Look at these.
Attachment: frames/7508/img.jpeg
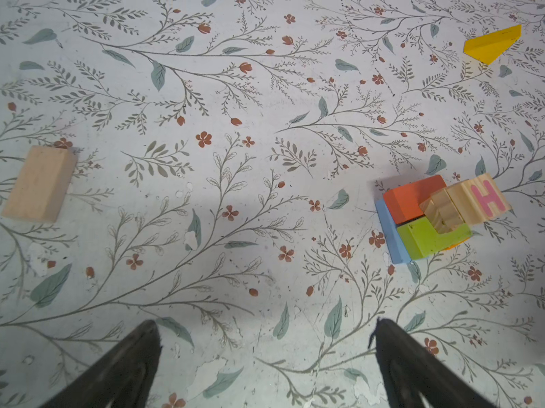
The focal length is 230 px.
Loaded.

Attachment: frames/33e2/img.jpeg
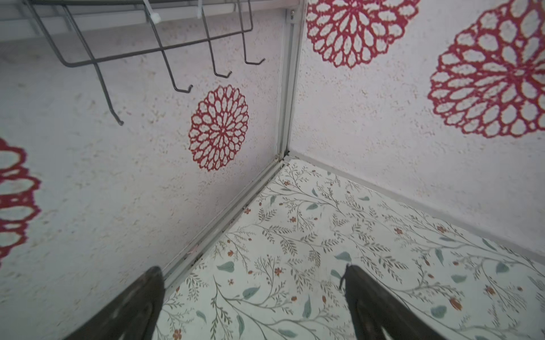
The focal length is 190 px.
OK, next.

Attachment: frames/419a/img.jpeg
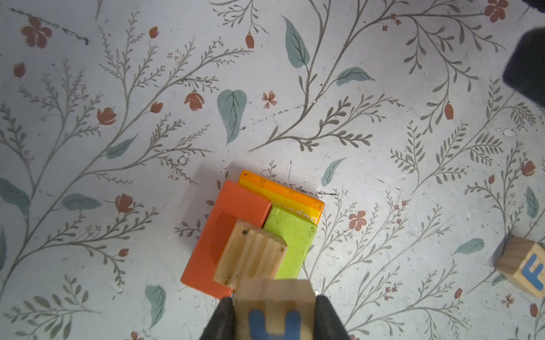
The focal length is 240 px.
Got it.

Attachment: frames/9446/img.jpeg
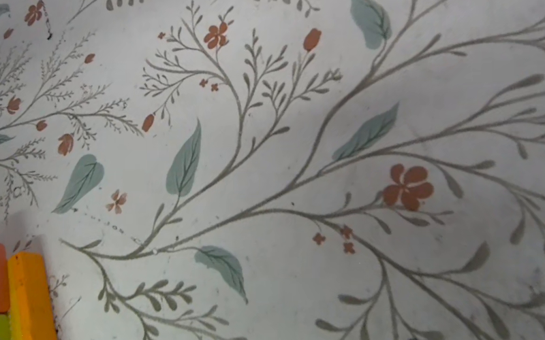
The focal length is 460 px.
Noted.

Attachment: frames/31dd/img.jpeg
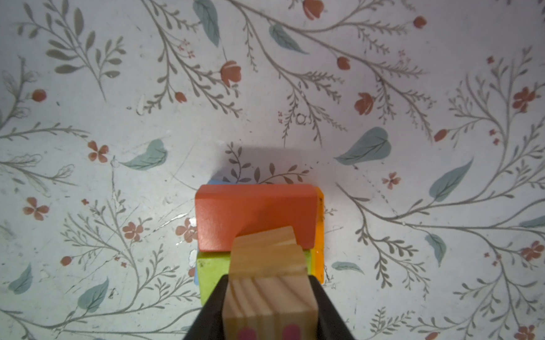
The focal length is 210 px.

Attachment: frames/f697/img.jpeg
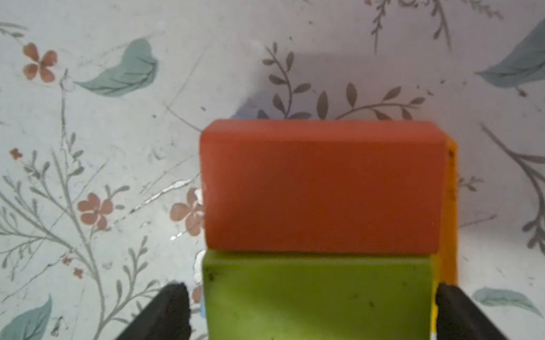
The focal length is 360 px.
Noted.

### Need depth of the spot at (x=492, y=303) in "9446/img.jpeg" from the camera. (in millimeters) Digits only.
152

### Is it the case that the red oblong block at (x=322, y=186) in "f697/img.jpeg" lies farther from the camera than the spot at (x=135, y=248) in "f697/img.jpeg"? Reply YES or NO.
NO

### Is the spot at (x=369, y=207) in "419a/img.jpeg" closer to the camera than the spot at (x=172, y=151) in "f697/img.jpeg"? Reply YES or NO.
NO

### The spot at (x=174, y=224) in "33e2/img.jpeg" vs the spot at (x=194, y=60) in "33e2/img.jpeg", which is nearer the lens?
spot at (x=194, y=60) in "33e2/img.jpeg"

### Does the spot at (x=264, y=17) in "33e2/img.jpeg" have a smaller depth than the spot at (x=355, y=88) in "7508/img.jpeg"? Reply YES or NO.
NO

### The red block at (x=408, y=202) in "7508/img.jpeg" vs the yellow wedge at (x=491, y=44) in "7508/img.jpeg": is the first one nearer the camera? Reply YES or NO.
YES

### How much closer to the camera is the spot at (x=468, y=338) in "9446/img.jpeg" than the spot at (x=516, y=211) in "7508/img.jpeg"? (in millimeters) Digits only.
114

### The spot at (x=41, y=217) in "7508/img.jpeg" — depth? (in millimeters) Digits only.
176

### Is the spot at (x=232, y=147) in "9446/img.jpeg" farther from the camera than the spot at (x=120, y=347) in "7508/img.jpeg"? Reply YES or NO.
YES

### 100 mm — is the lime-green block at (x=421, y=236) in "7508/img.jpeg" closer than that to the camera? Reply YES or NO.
NO

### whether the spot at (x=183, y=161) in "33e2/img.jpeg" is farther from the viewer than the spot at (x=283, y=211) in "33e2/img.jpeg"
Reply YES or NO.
NO

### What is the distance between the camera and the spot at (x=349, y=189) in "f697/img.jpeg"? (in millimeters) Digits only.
86

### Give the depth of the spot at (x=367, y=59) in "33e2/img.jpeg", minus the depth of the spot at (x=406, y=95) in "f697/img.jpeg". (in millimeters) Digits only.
299

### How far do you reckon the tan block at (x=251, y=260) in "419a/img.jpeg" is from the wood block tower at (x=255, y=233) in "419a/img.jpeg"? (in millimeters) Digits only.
14

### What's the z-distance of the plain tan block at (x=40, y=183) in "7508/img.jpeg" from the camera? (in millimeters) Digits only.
183

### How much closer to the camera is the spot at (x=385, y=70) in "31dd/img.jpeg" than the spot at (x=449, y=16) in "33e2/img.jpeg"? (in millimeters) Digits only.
194

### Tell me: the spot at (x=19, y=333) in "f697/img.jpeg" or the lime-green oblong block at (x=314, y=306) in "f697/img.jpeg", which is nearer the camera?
lime-green oblong block at (x=314, y=306) in "f697/img.jpeg"

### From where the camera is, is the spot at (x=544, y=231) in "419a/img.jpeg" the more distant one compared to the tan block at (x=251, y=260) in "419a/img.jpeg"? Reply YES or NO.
YES

